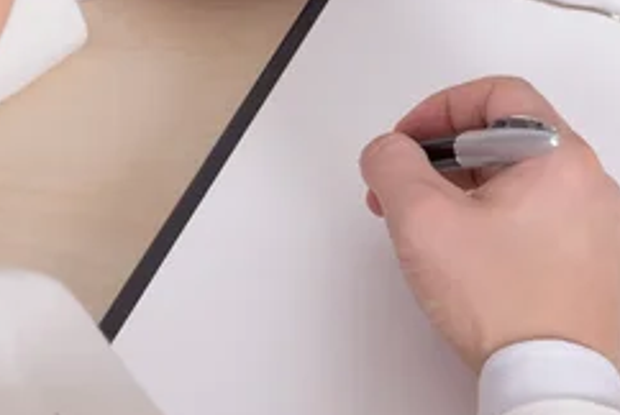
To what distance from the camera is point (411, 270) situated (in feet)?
2.87

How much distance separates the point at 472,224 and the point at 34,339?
0.19 m

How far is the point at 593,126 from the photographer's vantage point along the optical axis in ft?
3.05

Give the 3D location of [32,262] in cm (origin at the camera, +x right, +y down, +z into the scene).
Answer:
(-13, 3, 96)

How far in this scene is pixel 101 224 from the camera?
0.96 meters

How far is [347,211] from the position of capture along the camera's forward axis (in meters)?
0.94

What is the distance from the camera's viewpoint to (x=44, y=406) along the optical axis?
0.82 meters

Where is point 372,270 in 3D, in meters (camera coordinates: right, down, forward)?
(0.03, 0.03, 0.92)

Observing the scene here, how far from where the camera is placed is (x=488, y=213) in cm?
87

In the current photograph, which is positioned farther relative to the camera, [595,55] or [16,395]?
[595,55]

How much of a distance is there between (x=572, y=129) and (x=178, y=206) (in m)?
0.19

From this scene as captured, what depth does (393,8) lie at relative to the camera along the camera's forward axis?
989 millimetres

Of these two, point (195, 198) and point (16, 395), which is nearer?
point (16, 395)

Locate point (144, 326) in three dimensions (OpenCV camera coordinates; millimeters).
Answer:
(-73, 53, 923)

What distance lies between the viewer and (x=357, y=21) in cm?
99

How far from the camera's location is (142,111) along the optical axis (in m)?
0.99

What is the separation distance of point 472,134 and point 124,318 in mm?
178

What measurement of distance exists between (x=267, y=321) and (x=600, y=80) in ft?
0.63

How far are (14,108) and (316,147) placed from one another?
16 centimetres

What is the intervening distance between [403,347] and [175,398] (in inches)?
4.0
